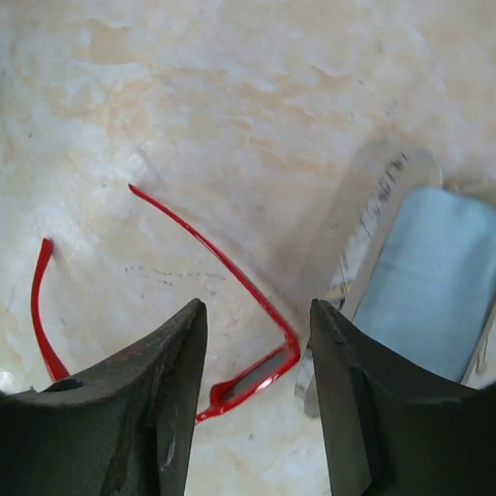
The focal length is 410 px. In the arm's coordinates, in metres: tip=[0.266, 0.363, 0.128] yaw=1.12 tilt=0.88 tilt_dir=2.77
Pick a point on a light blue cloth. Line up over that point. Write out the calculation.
Light blue cloth: at (451, 247)
Spot straight below the gripper: (278, 283)
Error right in the picture ≈ 0.101 m
Error up in the picture ≈ 0.023 m
Picture right, in the arm's axes = (cos(yaw), sin(yaw)) = (cos(1.12), sin(1.12)) = (0.436, 0.900)
Picture up, in the arm's axes = (-sin(yaw), cos(yaw)) = (-0.900, 0.436)
Move = error right × picture right + error up × picture up = 0.101 × (0.436, 0.900) + 0.023 × (-0.900, 0.436) = (0.023, 0.101) m
Target = tip + move = (0.266, 0.363) + (0.023, 0.101) = (0.289, 0.464) m
Length of the move = √(0.023² + 0.101²) = 0.104 m
Lined up already (within 0.02 m)? 0.104 ≥ 0.02, so no
